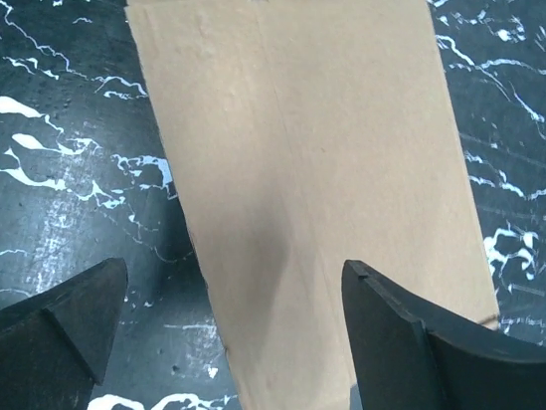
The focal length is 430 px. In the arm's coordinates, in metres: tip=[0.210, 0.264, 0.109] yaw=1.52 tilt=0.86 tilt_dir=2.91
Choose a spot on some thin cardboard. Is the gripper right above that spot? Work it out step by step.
Thin cardboard: pixel (294, 76)
Where the gripper would land: (220, 258)
Error right in the picture ≈ 0.032 m
Error up in the picture ≈ 0.076 m
Picture right, in the arm's axes = (cos(yaw), sin(yaw)) = (cos(1.52), sin(1.52)) = (0.051, 0.999)
Picture up, in the arm's axes = (-sin(yaw), cos(yaw)) = (-0.999, 0.051)
Move = error right × picture right + error up × picture up = 0.032 × (0.051, 0.999) + 0.076 × (-0.999, 0.051) = (-0.074, 0.036) m
Target = tip + move = (0.210, 0.264) + (-0.074, 0.036) = (0.136, 0.300) m
Distance to move = √((-0.074)² + 0.036²) = 0.082 m
Lined up (within 0.02 m)? 0.082 ≥ 0.02, so no
